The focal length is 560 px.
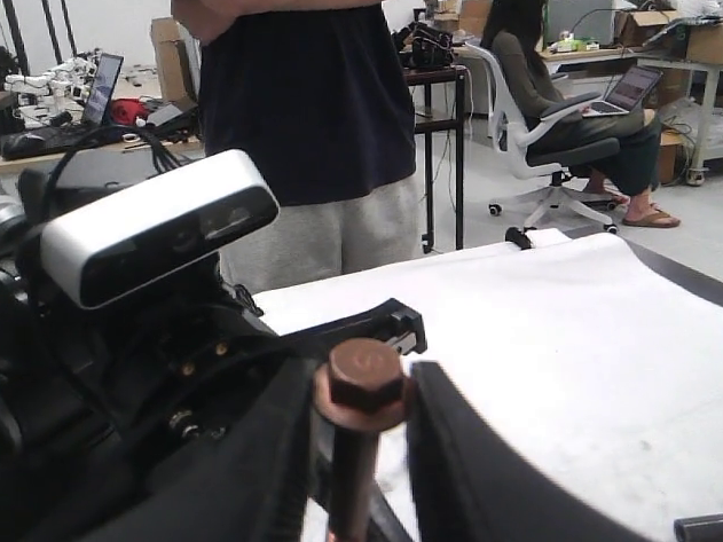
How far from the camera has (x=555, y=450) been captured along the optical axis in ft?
1.523

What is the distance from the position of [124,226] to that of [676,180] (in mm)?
3700

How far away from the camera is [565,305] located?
2.195ft

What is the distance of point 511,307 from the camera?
672 millimetres

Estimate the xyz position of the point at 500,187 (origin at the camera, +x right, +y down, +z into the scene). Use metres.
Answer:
(0.854, -0.516, 3.430)

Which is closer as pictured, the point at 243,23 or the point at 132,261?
the point at 132,261

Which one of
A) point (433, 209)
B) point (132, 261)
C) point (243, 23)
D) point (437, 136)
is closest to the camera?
point (132, 261)

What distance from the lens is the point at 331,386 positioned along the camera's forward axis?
109 millimetres

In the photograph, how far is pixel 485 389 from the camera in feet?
1.769

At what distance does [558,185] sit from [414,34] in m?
1.253

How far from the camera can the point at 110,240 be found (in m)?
0.177

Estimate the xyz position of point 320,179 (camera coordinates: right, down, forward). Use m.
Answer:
(-0.061, -0.135, 0.818)

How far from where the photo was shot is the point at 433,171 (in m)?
2.747

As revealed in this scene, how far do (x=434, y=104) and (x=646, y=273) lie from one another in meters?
1.654

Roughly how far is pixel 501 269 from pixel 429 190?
6.307 ft

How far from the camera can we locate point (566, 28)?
3.456 metres

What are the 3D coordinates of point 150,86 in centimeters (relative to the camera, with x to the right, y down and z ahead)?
(-114.8, -100.6, 303.3)

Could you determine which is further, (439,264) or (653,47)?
(653,47)

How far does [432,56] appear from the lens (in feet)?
6.700

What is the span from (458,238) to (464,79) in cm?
69.9

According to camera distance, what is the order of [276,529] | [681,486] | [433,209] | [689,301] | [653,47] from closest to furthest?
[276,529]
[681,486]
[689,301]
[433,209]
[653,47]

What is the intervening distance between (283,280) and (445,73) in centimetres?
145.1

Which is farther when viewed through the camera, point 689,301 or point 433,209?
point 433,209
